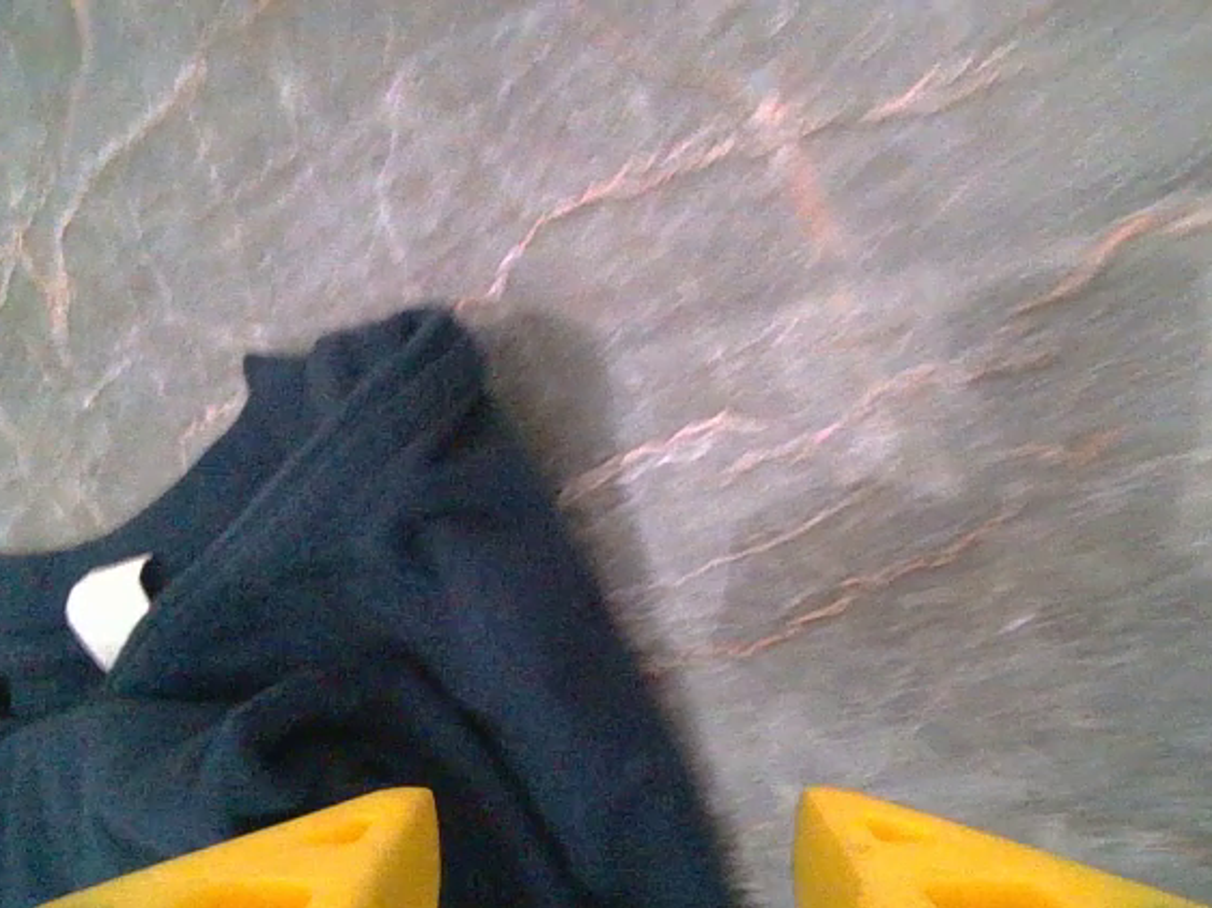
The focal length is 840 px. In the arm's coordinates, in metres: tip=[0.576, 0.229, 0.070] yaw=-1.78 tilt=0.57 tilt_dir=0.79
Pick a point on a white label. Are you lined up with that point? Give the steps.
White label: at (110, 603)
Where the gripper would land: (746, 700)
Error right in the picture ≈ -0.138 m
Error up in the picture ≈ 0.001 m
Picture right, in the arm's axes = (cos(yaw), sin(yaw)) = (cos(-1.78), sin(-1.78)) = (-0.208, -0.978)
Picture up, in the arm's axes = (-sin(yaw), cos(yaw)) = (0.978, -0.208)
Move = error right * picture right + error up * picture up = -0.138 * (-0.208, -0.978) + 0.001 * (0.978, -0.208) = (0.030, 0.135) m
Goal = tip + move = (0.576, 0.229) + (0.030, 0.135) = (0.606, 0.364) m
Distance to move = sqrt(0.030^2 + 0.135^2) = 0.138 m
Lined up (within 0.02 m)? 0.138 >= 0.02, so no
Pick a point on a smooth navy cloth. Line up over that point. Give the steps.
Smooth navy cloth: at (377, 614)
Where the gripper would land: (746, 700)
Error right in the picture ≈ -0.058 m
Error up in the picture ≈ 0.011 m
Picture right, in the arm's axes = (cos(yaw), sin(yaw)) = (cos(-1.78), sin(-1.78)) = (-0.208, -0.978)
Picture up, in the arm's axes = (-sin(yaw), cos(yaw)) = (0.978, -0.208)
Move = error right * picture right + error up * picture up = -0.058 * (-0.208, -0.978) + 0.011 * (0.978, -0.208) = (0.023, 0.054) m
Goal = tip + move = (0.576, 0.229) + (0.023, 0.054) = (0.599, 0.283) m
Distance to move = sqrt(0.023^2 + 0.054^2) = 0.059 m
Already lined up (within 0.02 m)? 0.059 >= 0.02, so no
